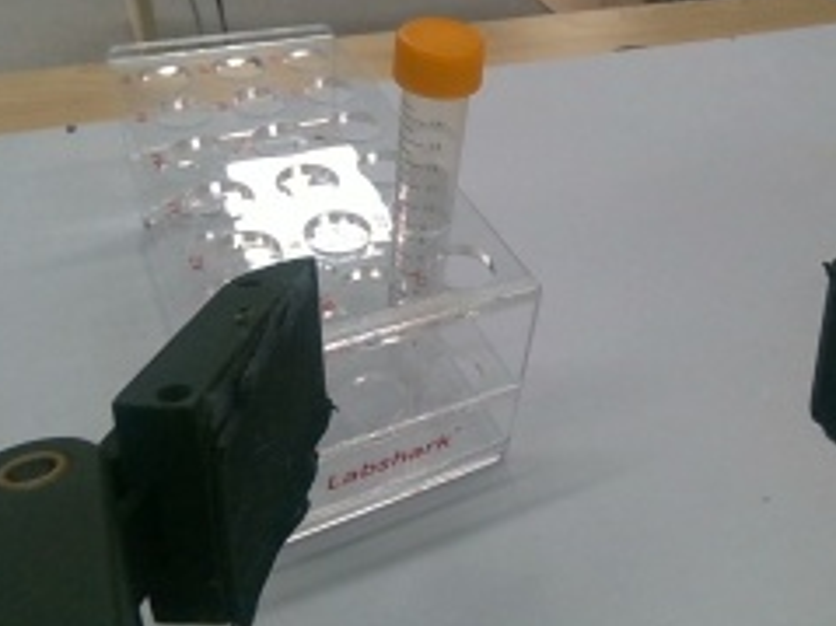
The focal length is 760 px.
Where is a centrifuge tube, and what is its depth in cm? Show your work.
Pixel: (438, 43)
Endpoints: (408, 300), (443, 19)
Apparent size = √((443 - 408)² + (300 - 19)²) = 283 px
Actual size ≈ 6.7 cm
Distance from the camera = focal length · actual size / apparent size = 760 · 6.7 / 283 = 18.0 cm
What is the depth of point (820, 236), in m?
0.347
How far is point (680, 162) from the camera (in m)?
0.379
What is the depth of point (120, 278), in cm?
27.7
